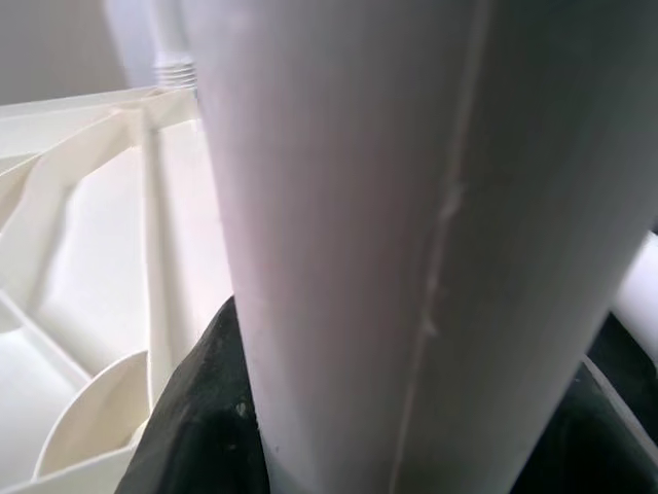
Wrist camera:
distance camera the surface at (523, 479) Approximately 6.4cm.
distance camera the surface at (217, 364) Approximately 6.3cm.
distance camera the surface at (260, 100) Approximately 5.0cm.
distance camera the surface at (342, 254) Approximately 5.2cm.
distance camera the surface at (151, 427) Approximately 5.8cm.
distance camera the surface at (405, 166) Approximately 4.7cm.
